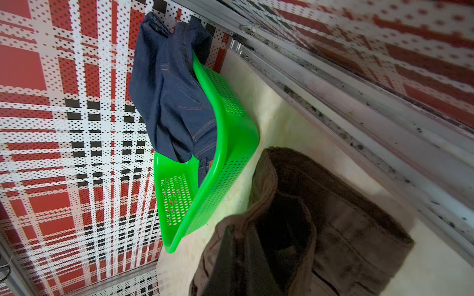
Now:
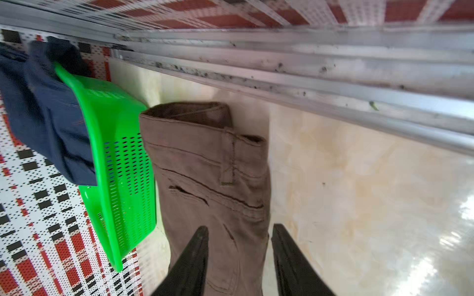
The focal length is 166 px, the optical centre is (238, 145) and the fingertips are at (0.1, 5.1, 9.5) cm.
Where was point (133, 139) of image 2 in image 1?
[238, 162]
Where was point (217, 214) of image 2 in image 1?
out of view
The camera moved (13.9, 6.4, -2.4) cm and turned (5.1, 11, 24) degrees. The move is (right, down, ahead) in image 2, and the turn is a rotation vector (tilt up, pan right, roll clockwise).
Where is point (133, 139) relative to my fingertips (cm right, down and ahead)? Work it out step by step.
Same point in image 1: (238, 162)
Lens distortion: small
Without the rotation = (238, 162) rotated by (-5.1, -11, -24) degrees = (217, 182)
Parallax in x = 217 - 133 = 84 px
Pixels from centre = 217 - 238 = -21 px
Depth = (focal length × move right - pixels from centre × move ahead) / parallax = (166 × 13.9 - (-21) × (-2.4)) / 84 = (2307.4 - 50.4) / 84 = 2257 / 84 = 26.9 cm
Right of the camera = (x - centre x) × depth / focal length = (133 - 238) × 26.9 / 166 = -17.0 cm
Down from the camera = (y - centre y) × depth / focal length = (139 - 145) × 26.9 / 166 = -1.0 cm
From the fingertips = (right, down, depth) - fingertips = (-17.0, -1.0, 26.9) - (0.1, 5.1, 9.5) = (-17.1, -6.1, 17.4) cm
Between the fingers? no
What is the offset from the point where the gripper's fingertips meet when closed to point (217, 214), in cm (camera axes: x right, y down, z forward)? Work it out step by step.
Same point in image 1: out of view, so can't triangulate
Depth ≈ 18.5 cm
Right of the camera ≈ -2.4 cm
Down from the camera ≈ 7.2 cm
From the fingertips = (right, down, depth) - fingertips = (-2.4, 7.2, 18.5) - (0.1, 5.1, 9.5) = (-2.5, 2.1, 9.0) cm
Between the fingers? no
